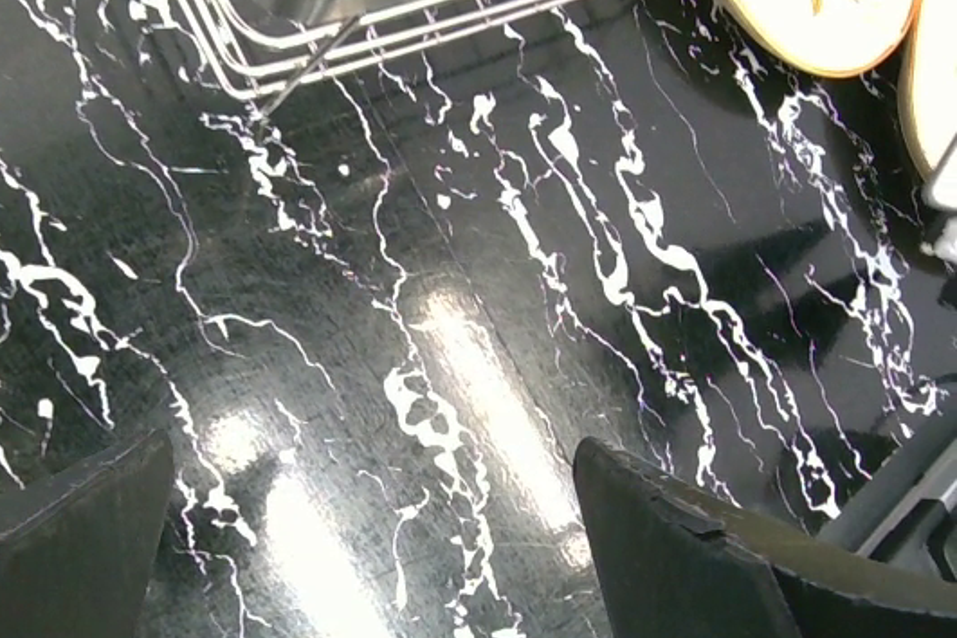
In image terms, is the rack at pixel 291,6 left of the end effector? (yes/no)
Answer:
Yes
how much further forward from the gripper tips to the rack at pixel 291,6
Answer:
Roughly 0.112 meters ahead of the tips.
